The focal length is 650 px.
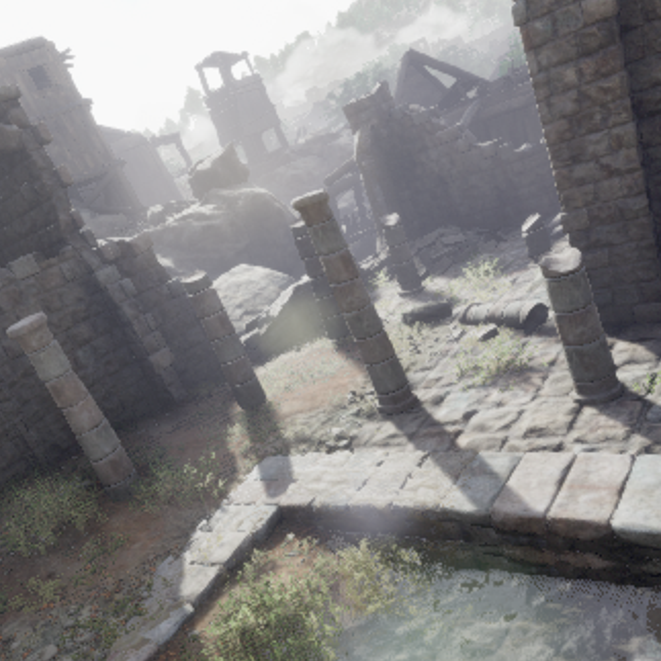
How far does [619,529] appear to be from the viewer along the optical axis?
6342mm

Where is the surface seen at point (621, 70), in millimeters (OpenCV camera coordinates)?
(4132, -3623, 9839)

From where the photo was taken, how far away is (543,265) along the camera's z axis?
893cm

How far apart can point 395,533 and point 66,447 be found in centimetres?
790

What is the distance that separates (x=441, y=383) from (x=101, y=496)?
6365 mm

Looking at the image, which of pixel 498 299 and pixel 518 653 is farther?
pixel 498 299

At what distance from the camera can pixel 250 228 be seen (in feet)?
90.0

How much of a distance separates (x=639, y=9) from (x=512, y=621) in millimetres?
8455

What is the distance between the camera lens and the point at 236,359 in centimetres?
1328

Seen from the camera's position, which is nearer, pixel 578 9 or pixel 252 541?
pixel 252 541

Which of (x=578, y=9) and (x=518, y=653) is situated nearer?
(x=518, y=653)

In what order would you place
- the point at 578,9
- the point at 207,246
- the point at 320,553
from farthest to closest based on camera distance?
the point at 207,246 > the point at 578,9 > the point at 320,553

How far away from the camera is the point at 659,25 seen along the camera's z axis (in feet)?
31.7

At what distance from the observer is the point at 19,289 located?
12.9 m

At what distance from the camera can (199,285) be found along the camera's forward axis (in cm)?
1291

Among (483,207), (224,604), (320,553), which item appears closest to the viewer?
(224,604)

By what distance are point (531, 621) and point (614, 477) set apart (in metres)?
1.84

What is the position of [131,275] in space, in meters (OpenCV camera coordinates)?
(-4.45, -1.15, 14.89)

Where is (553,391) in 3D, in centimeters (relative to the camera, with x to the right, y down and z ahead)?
(344, 100, 1009)

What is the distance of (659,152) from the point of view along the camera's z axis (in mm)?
10314

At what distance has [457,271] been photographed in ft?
64.1

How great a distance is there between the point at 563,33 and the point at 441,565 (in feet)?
25.4

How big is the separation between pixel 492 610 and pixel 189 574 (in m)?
4.17
